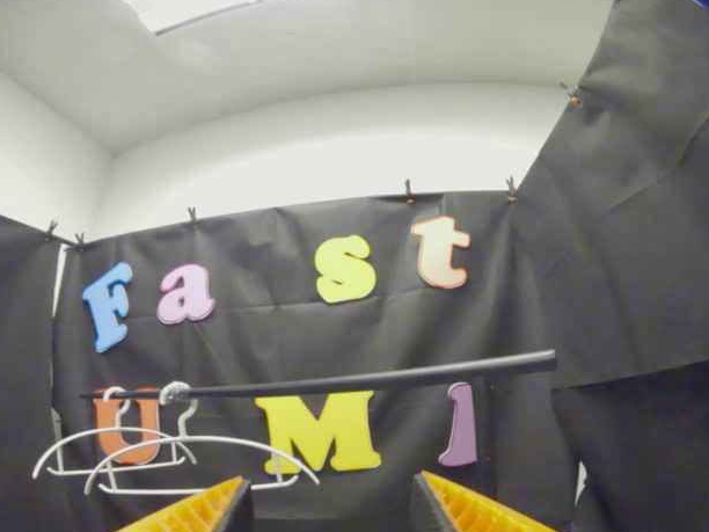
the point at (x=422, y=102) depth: 211.0 centimetres.
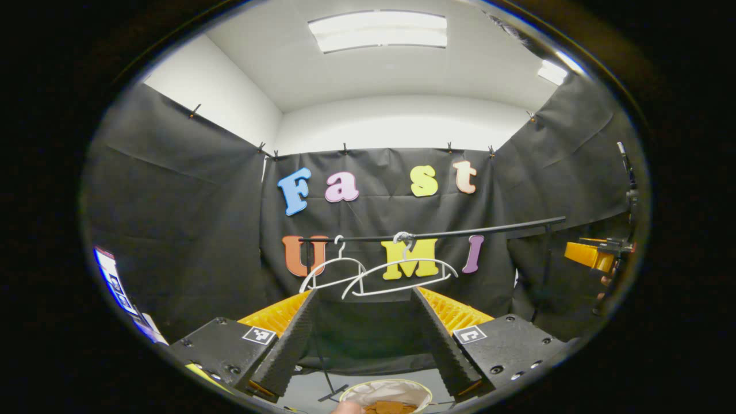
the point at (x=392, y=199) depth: 105.7 centimetres.
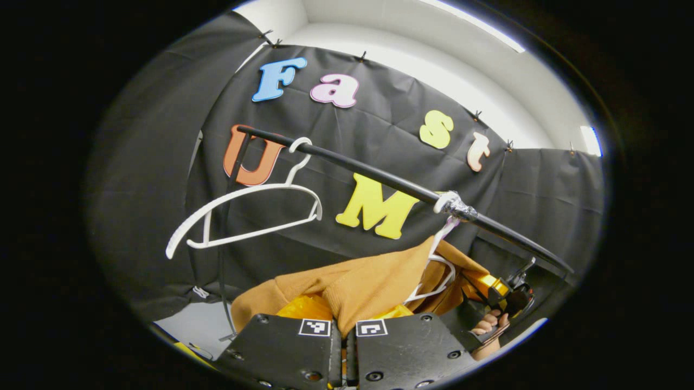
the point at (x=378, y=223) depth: 79.8 centimetres.
